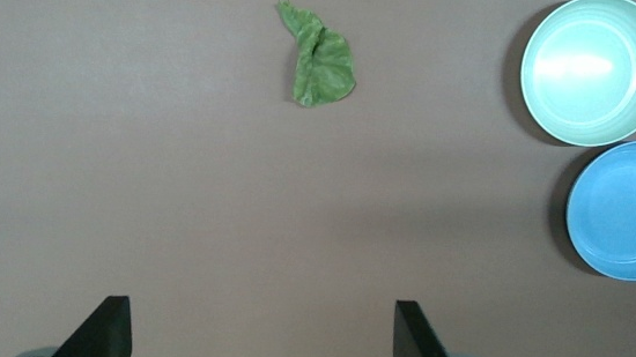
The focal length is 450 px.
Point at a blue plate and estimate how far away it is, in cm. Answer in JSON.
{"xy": [613, 202], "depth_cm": 62.7}
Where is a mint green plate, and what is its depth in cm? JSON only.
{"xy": [590, 64], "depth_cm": 60.1}
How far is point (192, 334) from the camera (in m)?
0.652
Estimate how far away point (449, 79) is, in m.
0.614
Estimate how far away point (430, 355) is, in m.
0.116
